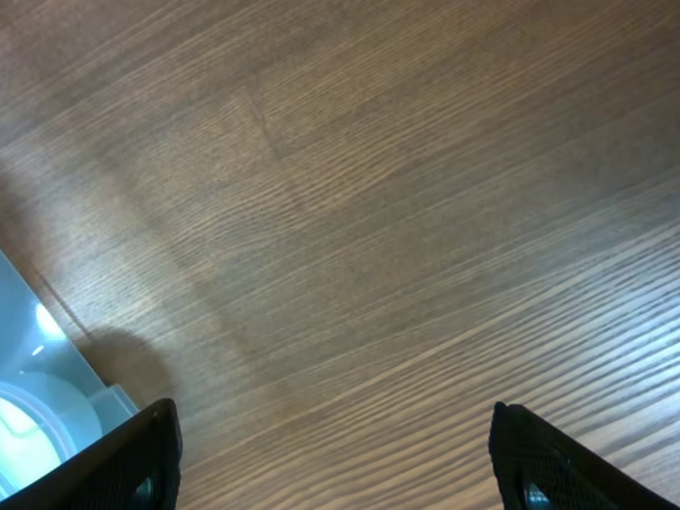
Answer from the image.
Find the depth of the surface at (271,309). Measure in cm.
32.6 cm.
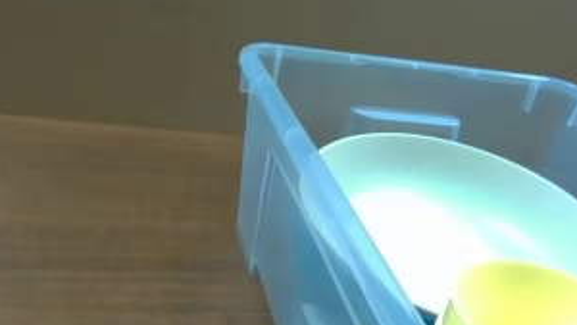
Find the depth of the surface at (208,54). Measure in cm.
59.9 cm.
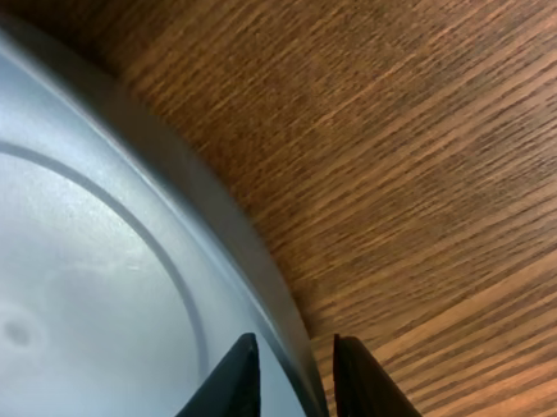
Find the depth of the surface at (455,288). Measure in cm.
9.7 cm.
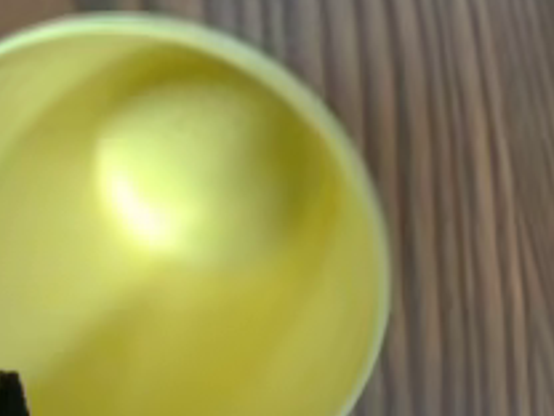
Find the depth of the surface at (395,401). Measure in cm.
22.5 cm.
